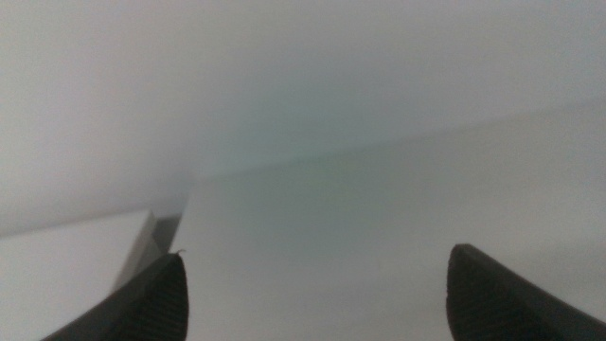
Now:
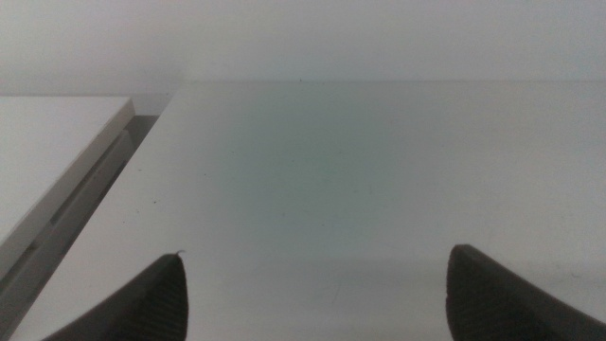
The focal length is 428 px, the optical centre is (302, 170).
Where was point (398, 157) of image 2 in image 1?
[399, 227]
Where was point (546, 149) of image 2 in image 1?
[533, 191]
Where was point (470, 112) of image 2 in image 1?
[458, 164]
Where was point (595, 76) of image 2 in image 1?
[568, 102]
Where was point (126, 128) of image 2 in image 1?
[152, 235]
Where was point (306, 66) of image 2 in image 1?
[302, 149]
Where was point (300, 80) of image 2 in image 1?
[299, 161]
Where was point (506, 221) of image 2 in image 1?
hidden
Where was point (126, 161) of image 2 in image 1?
hidden
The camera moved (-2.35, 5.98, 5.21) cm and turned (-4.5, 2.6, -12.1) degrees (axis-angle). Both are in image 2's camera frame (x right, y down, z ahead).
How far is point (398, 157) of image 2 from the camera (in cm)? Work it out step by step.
Same point in image 1: (399, 227)
Lens distortion: small
Corrected for the turn = (399, 227) rotated by (4.5, -2.6, 12.1) degrees = (368, 210)
Parallax in y = 210 - 157 = 53 px
Pixels from centre = 210 - 170 = 40 px
Depth = (focal length * move down - pixels from centre * move ahead) / parallax = (428 * 5.98 - 40 * 5.21) / 53 = (2559.44 - 208.4) / 53 = 2351.04 / 53 = 44.4 cm
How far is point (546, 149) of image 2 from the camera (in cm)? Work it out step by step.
Same point in image 1: (533, 191)
Lens distortion: small
Corrected for the turn = (533, 191) rotated by (4.5, -2.6, 12.1) degrees = (502, 202)
Parallax in y = 202 - 149 = 53 px
Pixels from centre = 202 - 170 = 32 px
Depth = (focal length * move down - pixels from centre * move ahead) / parallax = (428 * 5.98 - 32 * 5.21) / 53 = (2559.44 - 166.72) / 53 = 2392.72 / 53 = 45.1 cm
